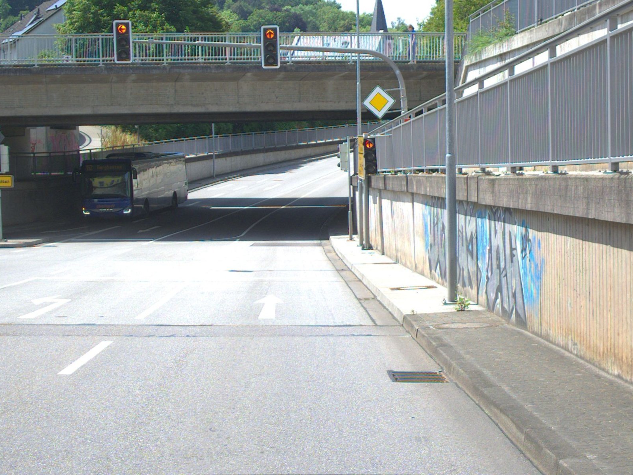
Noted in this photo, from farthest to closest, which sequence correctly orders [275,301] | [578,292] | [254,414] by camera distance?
[275,301] > [578,292] > [254,414]

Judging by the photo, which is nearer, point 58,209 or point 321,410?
point 321,410

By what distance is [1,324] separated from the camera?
17.4m

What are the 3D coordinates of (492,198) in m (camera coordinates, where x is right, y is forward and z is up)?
(2.21, 17.01, 0.48)

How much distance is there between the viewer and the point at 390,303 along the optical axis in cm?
2156

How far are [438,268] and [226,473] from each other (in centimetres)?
1762

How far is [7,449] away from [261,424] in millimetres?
1888

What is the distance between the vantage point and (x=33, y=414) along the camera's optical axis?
391 inches

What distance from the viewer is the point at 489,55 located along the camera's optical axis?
42198 millimetres

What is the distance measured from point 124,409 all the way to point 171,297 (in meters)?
12.6

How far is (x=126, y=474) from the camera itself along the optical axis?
7817mm

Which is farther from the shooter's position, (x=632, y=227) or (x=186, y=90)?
(x=186, y=90)

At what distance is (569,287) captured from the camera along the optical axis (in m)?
12.7

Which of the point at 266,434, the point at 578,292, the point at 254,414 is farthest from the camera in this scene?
the point at 578,292

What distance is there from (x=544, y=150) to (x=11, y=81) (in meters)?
40.2

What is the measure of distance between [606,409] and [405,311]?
970 centimetres

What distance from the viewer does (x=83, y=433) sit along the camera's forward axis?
30.0 feet

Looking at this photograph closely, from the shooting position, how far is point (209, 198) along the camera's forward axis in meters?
79.5

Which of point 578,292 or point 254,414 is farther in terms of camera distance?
point 578,292

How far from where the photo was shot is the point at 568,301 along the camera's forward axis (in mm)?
12804

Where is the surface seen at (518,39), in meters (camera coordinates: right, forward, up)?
(5.39, 36.11, 5.24)

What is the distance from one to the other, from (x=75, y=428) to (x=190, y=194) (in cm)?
6379

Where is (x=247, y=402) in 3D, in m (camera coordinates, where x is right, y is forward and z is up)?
(-0.55, 10.69, -1.29)
